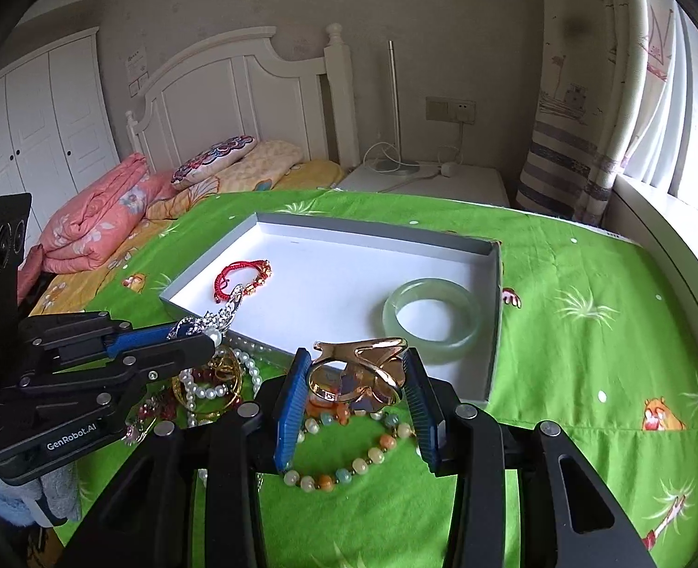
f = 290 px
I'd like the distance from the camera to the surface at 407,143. 97 cm.
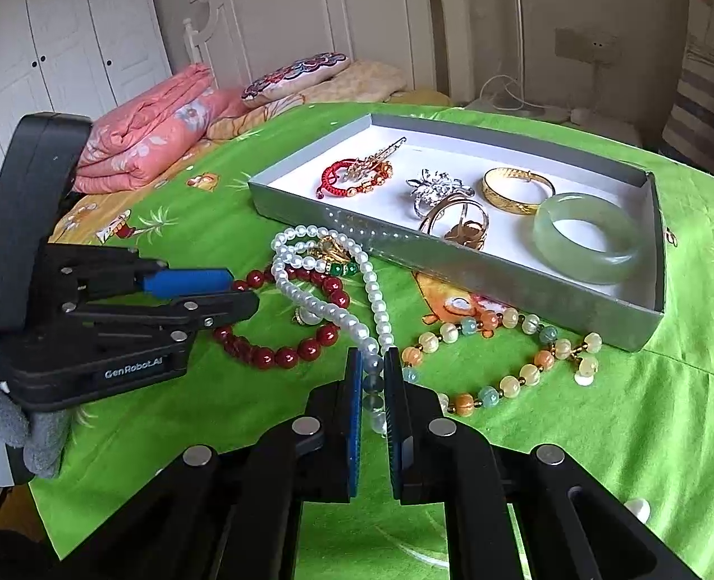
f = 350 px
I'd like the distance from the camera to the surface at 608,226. 19 cm.
